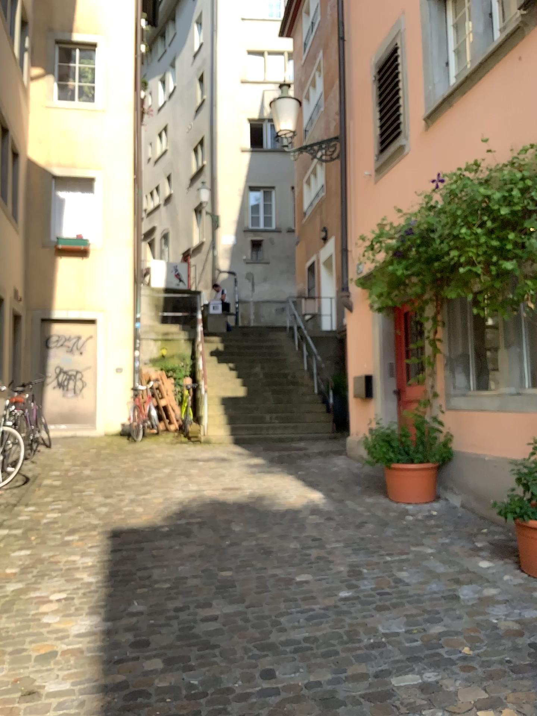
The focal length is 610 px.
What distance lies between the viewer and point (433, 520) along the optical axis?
4.74m

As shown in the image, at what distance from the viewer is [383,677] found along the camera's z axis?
2.55 metres

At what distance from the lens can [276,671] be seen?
2619 mm

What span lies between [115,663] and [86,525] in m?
2.26

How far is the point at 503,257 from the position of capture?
4117 millimetres

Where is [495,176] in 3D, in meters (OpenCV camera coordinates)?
(1.55, -1.24, 4.18)

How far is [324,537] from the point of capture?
4.45 m

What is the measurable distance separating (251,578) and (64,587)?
1.11 m

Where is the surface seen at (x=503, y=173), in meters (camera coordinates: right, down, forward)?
(1.59, -1.24, 4.11)

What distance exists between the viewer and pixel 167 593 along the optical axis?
3475mm

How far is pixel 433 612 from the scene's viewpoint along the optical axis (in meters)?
3.14

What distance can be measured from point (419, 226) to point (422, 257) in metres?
0.24

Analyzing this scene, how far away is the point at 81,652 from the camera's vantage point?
9.25ft

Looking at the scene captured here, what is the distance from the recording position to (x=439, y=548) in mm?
4109

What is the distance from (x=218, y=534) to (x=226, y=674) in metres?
2.00

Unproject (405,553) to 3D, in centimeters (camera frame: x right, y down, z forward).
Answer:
(90, 131, 402)
